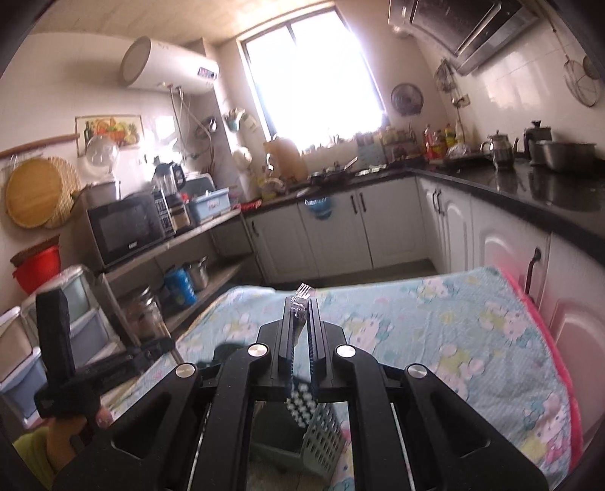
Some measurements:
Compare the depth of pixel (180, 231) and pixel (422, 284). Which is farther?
Pixel (180, 231)
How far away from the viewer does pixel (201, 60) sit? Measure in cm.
131.2 centimetres
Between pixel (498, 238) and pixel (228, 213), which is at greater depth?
Pixel (228, 213)
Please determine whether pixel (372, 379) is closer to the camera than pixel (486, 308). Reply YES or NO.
YES
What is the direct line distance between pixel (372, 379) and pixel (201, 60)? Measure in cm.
219.6 centimetres
